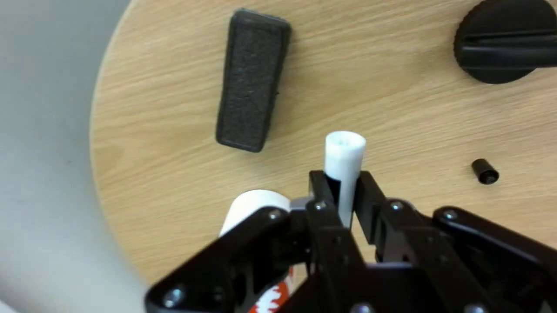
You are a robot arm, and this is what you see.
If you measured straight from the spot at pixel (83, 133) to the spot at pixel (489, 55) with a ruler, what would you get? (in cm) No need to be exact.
Roughly 58 centimetres.

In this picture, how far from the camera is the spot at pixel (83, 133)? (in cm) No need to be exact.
Looks like 54 centimetres.

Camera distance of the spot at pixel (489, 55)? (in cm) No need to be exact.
Looks like 23 centimetres.

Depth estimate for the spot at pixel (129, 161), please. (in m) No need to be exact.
0.39 metres, roughly.

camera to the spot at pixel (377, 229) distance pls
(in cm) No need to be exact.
I'd estimate 13 centimetres.

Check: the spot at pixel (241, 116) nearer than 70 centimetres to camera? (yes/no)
Yes

